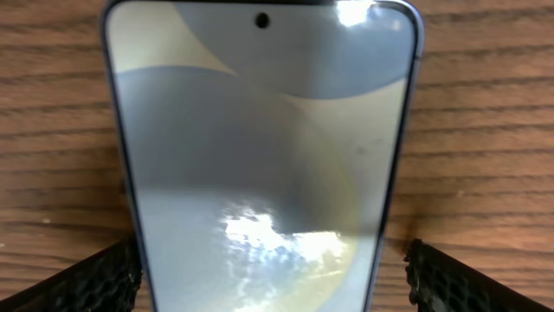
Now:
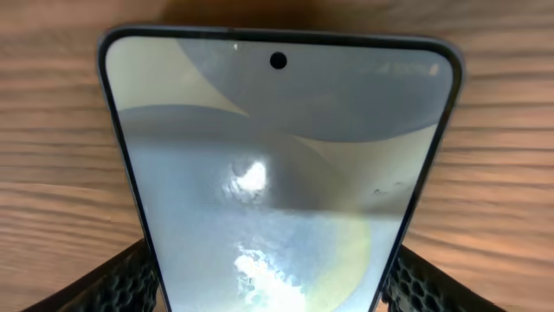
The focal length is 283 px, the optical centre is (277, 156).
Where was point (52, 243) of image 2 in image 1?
out of view
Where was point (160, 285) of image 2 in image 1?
on the gripper
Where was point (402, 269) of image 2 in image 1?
on the gripper
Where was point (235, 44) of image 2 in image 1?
moved
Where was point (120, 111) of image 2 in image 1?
moved
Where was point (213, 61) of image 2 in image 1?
moved
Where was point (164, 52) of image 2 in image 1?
moved
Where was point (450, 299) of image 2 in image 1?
on the gripper
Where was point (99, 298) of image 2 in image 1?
on the gripper
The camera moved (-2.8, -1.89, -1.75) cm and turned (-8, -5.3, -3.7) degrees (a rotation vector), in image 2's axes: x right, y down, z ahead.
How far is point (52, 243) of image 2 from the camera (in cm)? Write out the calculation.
Match in image 1: out of view, so can't triangulate
Depth by eye ≈ 13.4 cm
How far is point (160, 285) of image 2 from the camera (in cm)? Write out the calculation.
Match in image 1: it moves with the camera, so can't triangulate
Depth by eye ≈ 9.1 cm
